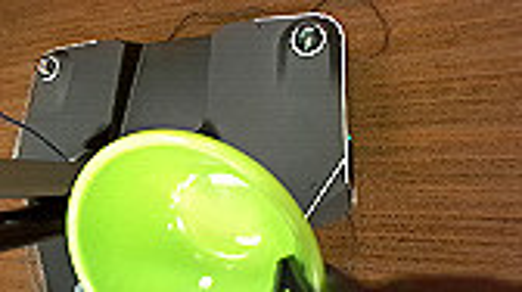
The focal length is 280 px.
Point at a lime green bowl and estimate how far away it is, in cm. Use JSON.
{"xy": [187, 222], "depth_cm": 16.4}
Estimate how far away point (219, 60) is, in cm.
49.7
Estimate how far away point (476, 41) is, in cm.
59.6
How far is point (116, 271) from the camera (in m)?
0.142
